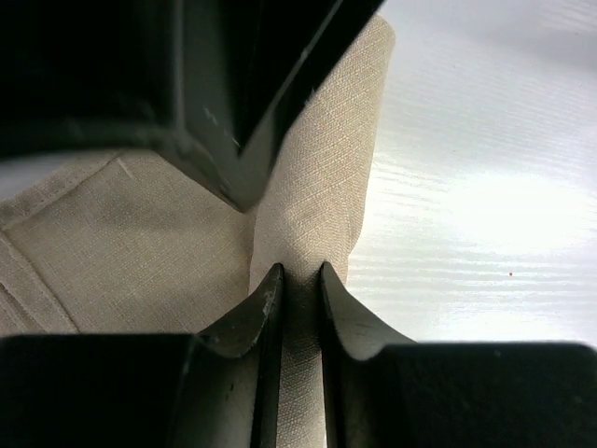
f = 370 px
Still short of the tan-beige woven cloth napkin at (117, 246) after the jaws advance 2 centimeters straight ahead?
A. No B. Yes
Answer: A. No
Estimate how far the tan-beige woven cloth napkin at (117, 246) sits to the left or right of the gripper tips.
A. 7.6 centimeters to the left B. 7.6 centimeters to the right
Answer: A. 7.6 centimeters to the left
